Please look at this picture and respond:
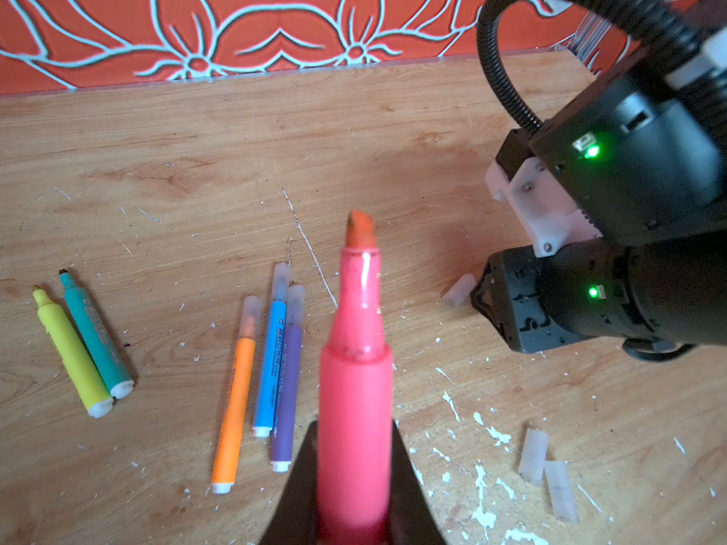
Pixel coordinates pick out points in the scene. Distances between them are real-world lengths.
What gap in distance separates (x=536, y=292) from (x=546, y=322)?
0.75 inches

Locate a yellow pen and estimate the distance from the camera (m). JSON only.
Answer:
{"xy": [71, 351], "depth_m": 0.221}

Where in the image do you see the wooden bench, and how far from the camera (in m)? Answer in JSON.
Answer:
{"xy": [184, 165], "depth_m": 0.327}

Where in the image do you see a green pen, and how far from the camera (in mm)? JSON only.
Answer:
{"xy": [97, 335], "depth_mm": 230}

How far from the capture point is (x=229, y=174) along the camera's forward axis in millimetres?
332

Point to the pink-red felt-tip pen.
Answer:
[355, 377]

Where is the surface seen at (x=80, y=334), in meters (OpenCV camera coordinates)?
(-0.231, 0.047, 0.236)

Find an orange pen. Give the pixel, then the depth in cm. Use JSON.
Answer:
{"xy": [234, 396], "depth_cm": 22.8}

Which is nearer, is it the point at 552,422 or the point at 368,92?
the point at 552,422

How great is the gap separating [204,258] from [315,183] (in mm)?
141

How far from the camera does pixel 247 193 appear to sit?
0.325m

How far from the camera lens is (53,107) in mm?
331

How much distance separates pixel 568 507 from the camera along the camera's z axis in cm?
24.0

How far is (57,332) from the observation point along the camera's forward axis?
0.738ft

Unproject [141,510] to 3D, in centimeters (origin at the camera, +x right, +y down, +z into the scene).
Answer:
(-15.0, 15.0, 20.3)

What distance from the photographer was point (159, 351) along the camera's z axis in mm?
244

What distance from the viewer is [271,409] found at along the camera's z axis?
0.753 feet

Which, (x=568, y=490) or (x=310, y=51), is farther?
(x=310, y=51)

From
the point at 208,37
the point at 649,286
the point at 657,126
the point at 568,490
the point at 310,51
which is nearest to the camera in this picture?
the point at 657,126

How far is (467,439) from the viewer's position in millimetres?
258

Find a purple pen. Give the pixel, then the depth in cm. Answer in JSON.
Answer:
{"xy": [288, 377], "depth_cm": 24.1}

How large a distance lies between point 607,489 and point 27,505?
420mm

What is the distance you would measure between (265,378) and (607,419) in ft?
0.972
